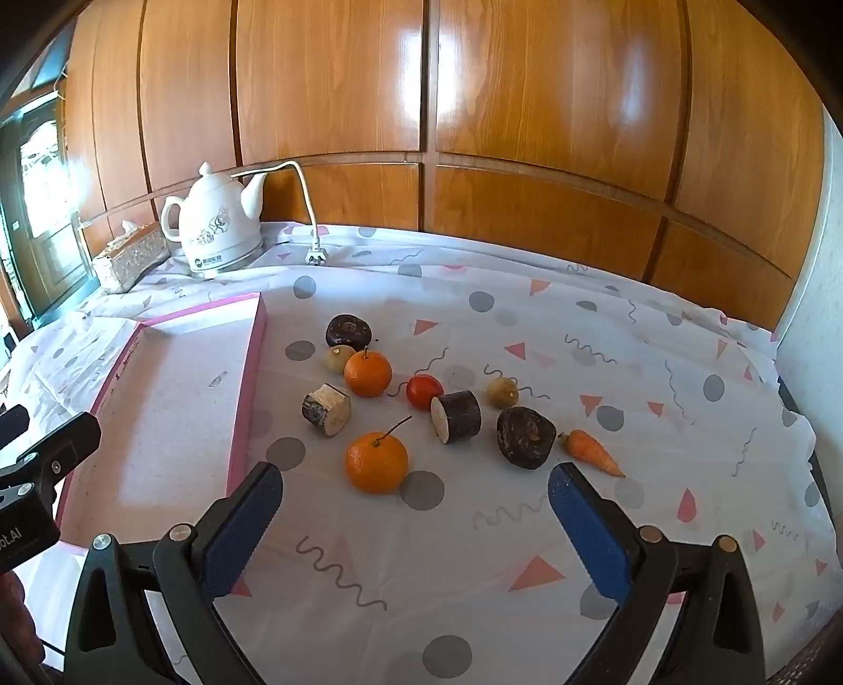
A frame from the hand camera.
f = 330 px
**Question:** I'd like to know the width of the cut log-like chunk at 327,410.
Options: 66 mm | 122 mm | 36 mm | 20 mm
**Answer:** 36 mm

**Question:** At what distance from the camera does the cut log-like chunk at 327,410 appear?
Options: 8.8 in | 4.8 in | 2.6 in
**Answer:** 8.8 in

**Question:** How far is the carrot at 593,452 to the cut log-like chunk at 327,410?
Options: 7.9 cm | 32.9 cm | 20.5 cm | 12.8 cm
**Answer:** 20.5 cm

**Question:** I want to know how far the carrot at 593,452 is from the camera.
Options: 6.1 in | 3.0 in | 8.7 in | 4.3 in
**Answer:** 8.7 in

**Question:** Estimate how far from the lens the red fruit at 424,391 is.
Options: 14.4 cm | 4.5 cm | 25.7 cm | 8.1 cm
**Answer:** 25.7 cm

